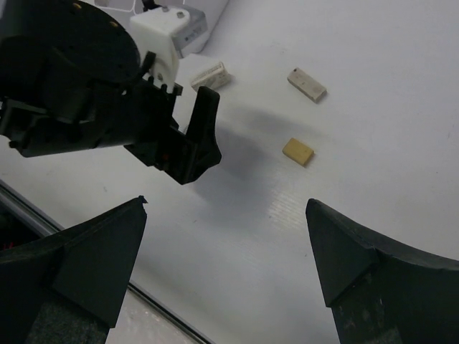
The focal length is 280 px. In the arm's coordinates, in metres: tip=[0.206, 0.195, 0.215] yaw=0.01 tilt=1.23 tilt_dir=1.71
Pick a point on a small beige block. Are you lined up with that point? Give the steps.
Small beige block: at (298, 152)
Spot straight below the gripper: (288, 240)
Error right in the image ≈ 0.019 m
Error up in the image ≈ 0.102 m
Image right, in the arm's axes = (cos(yaw), sin(yaw)) = (cos(0.01), sin(0.01)) = (1.000, 0.010)
Image up, in the arm's axes = (-sin(yaw), cos(yaw)) = (-0.010, 1.000)
Move = error right × image right + error up × image up = 0.019 × (1.000, 0.010) + 0.102 × (-0.010, 1.000) = (0.018, 0.102) m
New position = tip + move = (0.206, 0.195) + (0.018, 0.102) = (0.224, 0.297) m
Distance to move = √(0.018² + 0.102²) = 0.104 m
Lined up (within 0.02 m)? 0.104 ≥ 0.02, so no
